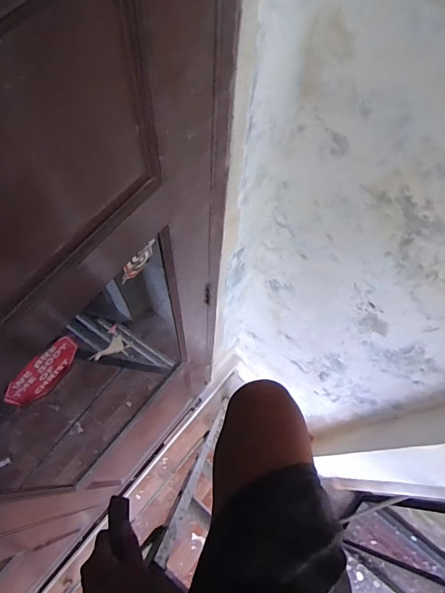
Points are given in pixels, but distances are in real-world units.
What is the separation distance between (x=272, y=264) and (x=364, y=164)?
50.1 cm

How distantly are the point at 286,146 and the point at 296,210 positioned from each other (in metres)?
0.172

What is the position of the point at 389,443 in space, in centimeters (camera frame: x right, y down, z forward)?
(59.5, 52.7, 146.5)

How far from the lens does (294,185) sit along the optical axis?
0.900 m

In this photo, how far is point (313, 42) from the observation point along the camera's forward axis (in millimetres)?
640

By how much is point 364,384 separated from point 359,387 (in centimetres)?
5.5

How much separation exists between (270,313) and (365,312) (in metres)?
0.465

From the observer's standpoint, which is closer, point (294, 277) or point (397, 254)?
point (397, 254)

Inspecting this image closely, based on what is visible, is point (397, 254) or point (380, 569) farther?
point (380, 569)

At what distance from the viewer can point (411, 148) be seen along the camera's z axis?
26.43 inches

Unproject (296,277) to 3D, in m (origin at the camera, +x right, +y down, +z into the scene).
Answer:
(0.209, -0.052, 1.180)

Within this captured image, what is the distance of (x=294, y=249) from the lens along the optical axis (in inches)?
42.40

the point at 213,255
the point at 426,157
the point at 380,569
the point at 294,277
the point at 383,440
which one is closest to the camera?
the point at 426,157

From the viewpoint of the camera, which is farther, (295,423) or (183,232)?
(183,232)

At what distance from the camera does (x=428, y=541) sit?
7.102ft

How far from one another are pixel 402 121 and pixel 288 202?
0.325 metres

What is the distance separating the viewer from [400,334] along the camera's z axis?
104.9 centimetres

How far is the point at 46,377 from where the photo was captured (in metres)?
0.602

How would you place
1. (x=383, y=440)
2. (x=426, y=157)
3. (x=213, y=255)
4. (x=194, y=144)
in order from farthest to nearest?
(x=383, y=440) → (x=213, y=255) → (x=426, y=157) → (x=194, y=144)

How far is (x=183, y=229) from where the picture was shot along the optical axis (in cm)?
68.0

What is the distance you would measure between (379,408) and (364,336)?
427 mm

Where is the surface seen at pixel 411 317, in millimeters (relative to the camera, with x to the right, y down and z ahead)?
(433, 51, 966)

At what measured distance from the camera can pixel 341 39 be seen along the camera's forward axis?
61.9 centimetres
